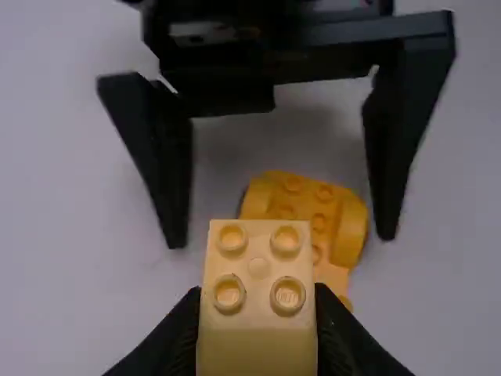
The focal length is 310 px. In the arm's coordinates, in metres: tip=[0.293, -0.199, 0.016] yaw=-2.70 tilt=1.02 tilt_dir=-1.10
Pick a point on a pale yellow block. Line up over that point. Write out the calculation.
Pale yellow block: at (257, 345)
Going straight down, the gripper lands at: (258, 302)
Gap right in the picture ≈ 0.001 m
Gap up in the picture ≈ -0.013 m
Picture right, in the arm's axes = (cos(yaw), sin(yaw)) = (cos(-2.70), sin(-2.70)) = (-0.904, -0.427)
Picture up, in the arm's axes = (-sin(yaw), cos(yaw)) = (0.427, -0.904)
Move = gap right × picture right + gap up × picture up = 0.001 × (-0.904, -0.427) + (-0.013) × (0.427, -0.904) = (-0.006, 0.011) m
Target = tip + move = (0.293, -0.199) + (-0.006, 0.011) = (0.287, -0.188) m
Length of the move = √((-0.006)² + 0.011²) = 0.013 m
Already lined up (within 0.02 m)? 0.013 < 0.02, so yes
